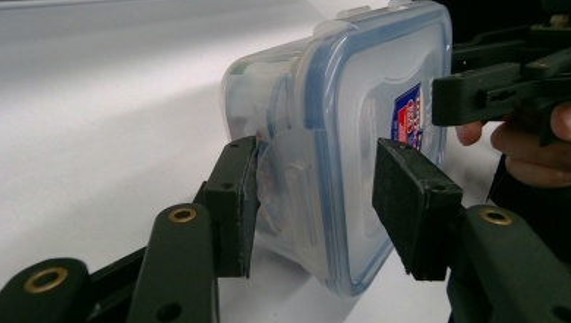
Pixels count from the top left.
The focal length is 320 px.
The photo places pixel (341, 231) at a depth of 10.2 cm.
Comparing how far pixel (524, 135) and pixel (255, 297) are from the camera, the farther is pixel (524, 135).
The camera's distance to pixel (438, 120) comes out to 14.7 cm.
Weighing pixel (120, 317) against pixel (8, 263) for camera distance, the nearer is pixel (120, 317).
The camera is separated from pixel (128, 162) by 13.8 cm.
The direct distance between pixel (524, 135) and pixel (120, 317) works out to 22.6 cm.
